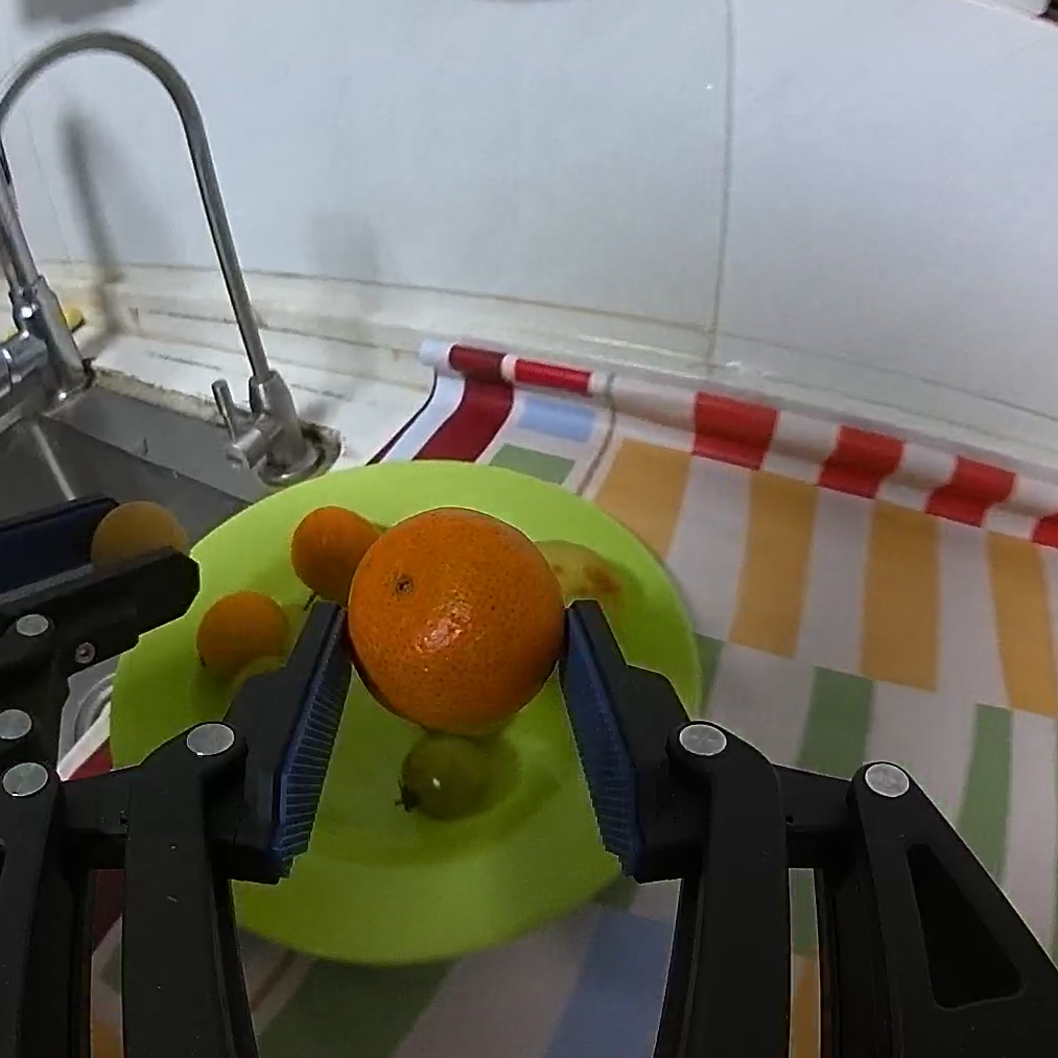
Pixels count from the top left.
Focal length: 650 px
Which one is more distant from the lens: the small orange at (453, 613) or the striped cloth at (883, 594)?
The striped cloth.
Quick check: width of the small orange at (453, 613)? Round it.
About 4 centimeters.
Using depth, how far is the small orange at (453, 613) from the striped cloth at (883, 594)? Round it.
About 23 centimeters.
